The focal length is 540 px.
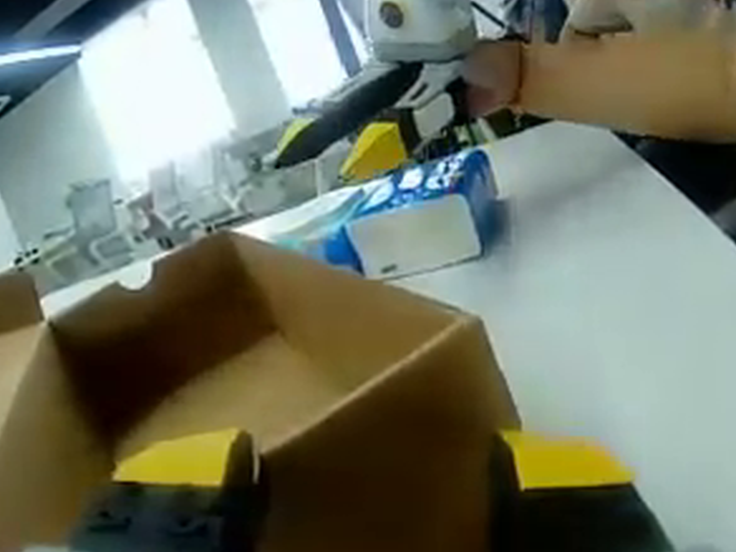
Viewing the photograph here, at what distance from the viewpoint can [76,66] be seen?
454.0cm

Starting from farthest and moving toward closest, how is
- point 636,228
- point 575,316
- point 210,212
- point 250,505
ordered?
point 210,212 → point 636,228 → point 575,316 → point 250,505

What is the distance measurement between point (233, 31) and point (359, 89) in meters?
4.564

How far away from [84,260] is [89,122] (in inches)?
97.44

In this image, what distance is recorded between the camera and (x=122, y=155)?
15.699 ft

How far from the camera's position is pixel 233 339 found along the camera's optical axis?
385mm

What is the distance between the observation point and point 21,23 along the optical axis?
356.6 cm

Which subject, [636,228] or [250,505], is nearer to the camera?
[250,505]

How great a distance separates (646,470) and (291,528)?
13.6cm

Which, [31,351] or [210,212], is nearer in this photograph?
[31,351]

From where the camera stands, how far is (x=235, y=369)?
1.222 feet

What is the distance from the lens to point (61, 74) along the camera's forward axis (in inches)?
180.41

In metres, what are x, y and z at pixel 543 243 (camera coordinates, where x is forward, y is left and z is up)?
(0.393, -0.135, 0.023)

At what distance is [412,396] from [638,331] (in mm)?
180

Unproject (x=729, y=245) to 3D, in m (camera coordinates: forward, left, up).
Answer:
(0.271, -0.222, 0.011)

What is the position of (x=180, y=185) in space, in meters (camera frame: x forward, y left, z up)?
(4.161, 1.557, 0.725)

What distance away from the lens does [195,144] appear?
15.161 ft

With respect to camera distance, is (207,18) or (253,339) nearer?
(253,339)

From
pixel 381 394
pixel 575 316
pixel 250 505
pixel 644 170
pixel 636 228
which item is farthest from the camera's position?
pixel 644 170

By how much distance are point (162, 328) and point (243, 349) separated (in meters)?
0.062

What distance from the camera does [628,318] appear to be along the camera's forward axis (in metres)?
0.260

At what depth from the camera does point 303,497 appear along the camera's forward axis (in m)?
0.113

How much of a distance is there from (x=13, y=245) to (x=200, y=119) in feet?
8.778
